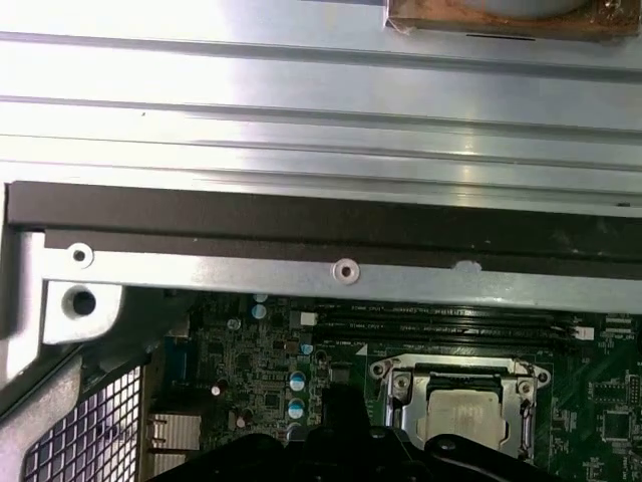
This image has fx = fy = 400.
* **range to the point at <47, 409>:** 88 millimeters
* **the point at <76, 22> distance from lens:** 242 millimeters
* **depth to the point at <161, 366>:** 202 millimeters
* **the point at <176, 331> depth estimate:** 195 millimeters
